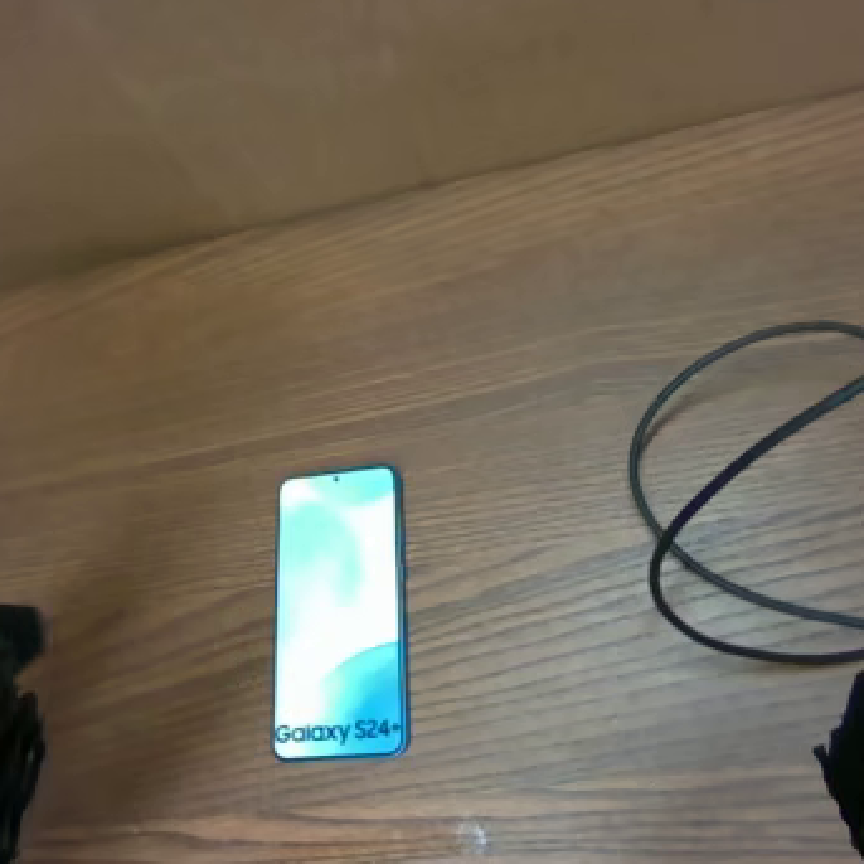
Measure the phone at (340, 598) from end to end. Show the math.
Actual size ~ 15.6 cm
Edges: (340, 472), (340, 756)
Apparent size = 756 - 472 = 284 px
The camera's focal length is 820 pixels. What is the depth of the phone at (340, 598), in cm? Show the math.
Depth = focal length * actual size / apparent size = 820 * 15.6 / 284 = 45.0 cm
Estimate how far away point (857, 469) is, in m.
0.421
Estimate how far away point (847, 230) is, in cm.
46.8
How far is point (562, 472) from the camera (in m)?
0.459
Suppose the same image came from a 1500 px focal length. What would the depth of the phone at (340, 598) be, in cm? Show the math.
Depth = focal length * actual size / apparent size = 1500 * 15.6 / 284 = 82.4 cm
